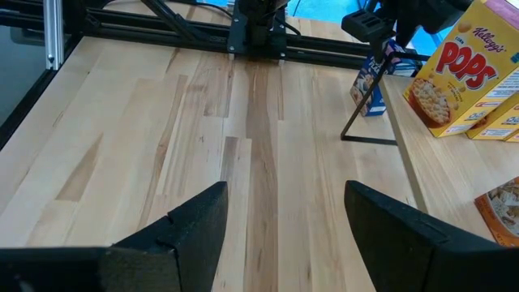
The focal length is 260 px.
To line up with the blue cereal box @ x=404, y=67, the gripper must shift right.
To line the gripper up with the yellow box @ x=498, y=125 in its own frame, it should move 24 centimeters to the right and 2 centimeters down.
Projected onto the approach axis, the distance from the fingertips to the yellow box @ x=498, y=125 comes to 18 centimeters.
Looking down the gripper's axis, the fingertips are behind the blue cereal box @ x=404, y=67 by 34 centimeters.
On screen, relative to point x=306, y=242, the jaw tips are higher.
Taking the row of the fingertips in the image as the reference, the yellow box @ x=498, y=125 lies above it.
